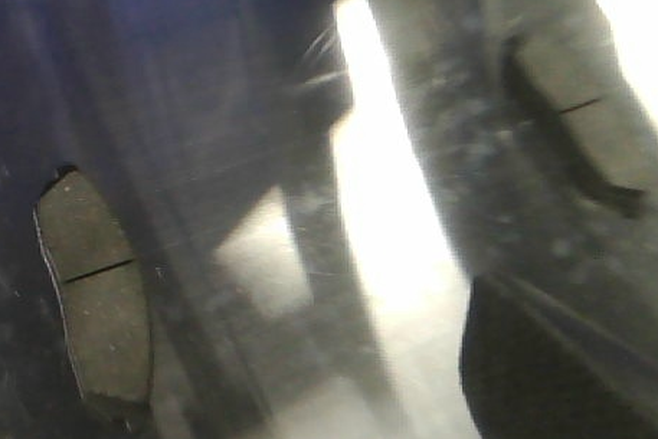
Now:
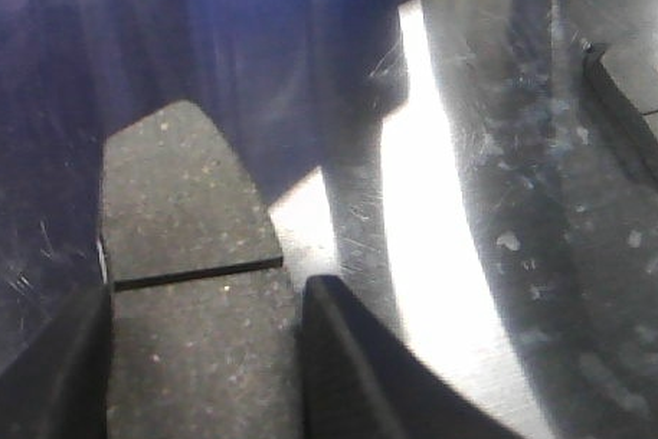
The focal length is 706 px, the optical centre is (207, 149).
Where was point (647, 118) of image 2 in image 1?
[563, 117]
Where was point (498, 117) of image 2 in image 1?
[419, 124]
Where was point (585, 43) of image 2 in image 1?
[502, 36]
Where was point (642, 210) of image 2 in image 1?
[566, 215]
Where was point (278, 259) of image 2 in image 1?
moved
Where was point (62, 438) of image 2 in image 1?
on the gripper
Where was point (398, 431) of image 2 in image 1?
on the gripper
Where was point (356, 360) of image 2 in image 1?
on the gripper
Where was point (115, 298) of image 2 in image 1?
on the gripper
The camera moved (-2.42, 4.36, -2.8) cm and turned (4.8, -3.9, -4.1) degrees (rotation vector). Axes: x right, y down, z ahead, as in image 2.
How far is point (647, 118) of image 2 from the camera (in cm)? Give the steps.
Same point in image 1: (563, 117)
Lens distortion: small
With the camera's turn undone = (563, 117) rotated by (-4.8, 3.9, 4.1) degrees = (625, 204)
Disparity in y = 204 - 118 = 86 px
Pixels from centre = 204 - 149 = 55 px
Depth = (focal length * move down - pixels from centre * move ahead) / disparity = (706 * 4.36 - 55 * (-2.8)) / 86 = (3078.16 - (-154)) / 86 = 3232.16 / 86 = 37.6 cm
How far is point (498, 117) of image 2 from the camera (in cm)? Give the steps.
Same point in image 1: (419, 124)
Lens distortion: small
With the camera's turn undone = (419, 124) rotated by (-4.8, 3.9, 4.1) degrees = (472, 201)
Disparity in y = 201 - 117 = 84 px
Pixels from centre = 201 - 149 = 52 px
Depth = (focal length * move down - pixels from centre * move ahead) / disparity = (706 * 4.36 - 52 * (-2.8)) / 84 = (3078.16 - (-145.6)) / 84 = 3223.76 / 84 = 38.4 cm
